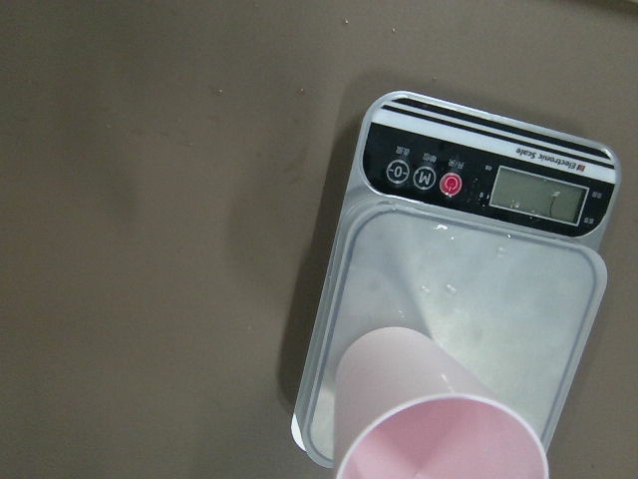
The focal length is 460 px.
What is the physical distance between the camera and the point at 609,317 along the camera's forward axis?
295mm

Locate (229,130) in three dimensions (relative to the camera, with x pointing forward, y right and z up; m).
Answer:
(0.242, -0.047, 0.058)

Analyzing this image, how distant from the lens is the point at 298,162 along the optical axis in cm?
25.0

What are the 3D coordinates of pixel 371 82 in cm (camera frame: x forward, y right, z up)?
(24.5, 2.7, 8.4)

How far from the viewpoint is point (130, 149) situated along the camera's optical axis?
238 millimetres

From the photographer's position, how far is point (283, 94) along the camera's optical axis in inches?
9.49

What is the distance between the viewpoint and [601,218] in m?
0.256

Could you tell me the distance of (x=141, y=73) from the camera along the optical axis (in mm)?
231

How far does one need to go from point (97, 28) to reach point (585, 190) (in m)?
0.265

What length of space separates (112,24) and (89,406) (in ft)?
0.678

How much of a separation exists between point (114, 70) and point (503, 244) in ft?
0.700

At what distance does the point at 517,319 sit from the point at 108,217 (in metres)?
0.223

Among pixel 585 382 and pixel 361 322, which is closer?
pixel 361 322

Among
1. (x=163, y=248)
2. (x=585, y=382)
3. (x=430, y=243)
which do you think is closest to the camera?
(x=430, y=243)

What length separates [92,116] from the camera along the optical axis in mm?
233

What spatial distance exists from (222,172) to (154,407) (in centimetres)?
14.3

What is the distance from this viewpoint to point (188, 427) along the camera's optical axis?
0.906 ft

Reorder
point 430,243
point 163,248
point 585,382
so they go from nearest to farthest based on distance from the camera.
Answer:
point 430,243
point 163,248
point 585,382

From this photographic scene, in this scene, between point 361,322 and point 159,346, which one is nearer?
point 361,322

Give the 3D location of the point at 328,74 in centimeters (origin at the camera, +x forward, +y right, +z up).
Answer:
(24.1, 0.5, 8.7)

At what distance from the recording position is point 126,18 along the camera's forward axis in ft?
0.738

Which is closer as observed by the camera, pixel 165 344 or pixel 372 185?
pixel 372 185

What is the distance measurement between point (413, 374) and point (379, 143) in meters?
0.115
